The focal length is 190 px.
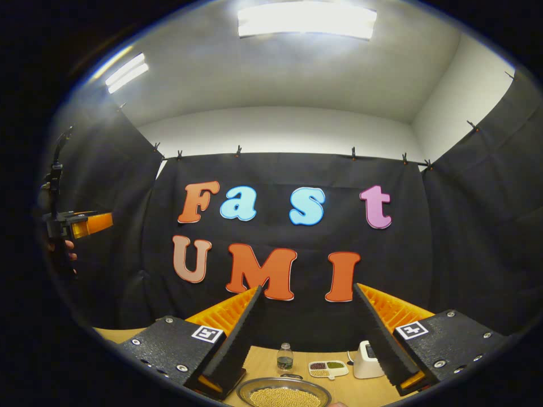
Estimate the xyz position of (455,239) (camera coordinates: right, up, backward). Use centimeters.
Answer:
(68.7, -15.6, -40.3)

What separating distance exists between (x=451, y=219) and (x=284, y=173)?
2.484ft

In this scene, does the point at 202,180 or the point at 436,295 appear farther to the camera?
the point at 202,180

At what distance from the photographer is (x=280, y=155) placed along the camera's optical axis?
81.7cm

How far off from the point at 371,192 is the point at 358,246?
25.5 cm

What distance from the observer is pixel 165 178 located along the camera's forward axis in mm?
924

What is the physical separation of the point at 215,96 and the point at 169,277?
191.7cm

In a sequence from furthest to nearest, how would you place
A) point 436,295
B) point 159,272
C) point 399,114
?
point 399,114 → point 159,272 → point 436,295

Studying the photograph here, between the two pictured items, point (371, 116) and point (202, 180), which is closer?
point (202, 180)

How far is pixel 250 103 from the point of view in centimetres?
168.8

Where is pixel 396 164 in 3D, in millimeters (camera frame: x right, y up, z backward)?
(577, 219, -678)

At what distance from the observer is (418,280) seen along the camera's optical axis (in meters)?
0.472

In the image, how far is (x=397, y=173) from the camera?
66.0 centimetres

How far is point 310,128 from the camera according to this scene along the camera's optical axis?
1474 millimetres

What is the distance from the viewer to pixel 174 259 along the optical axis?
74.7cm

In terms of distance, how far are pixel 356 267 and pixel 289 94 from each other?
69.91 inches

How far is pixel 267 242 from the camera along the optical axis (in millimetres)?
657

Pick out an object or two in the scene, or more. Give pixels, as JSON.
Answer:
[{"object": "divided dish", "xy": [328, 368]}, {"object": "pot", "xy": [284, 394]}, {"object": "wooden table", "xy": [338, 390]}, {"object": "small bottle", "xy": [284, 357]}]
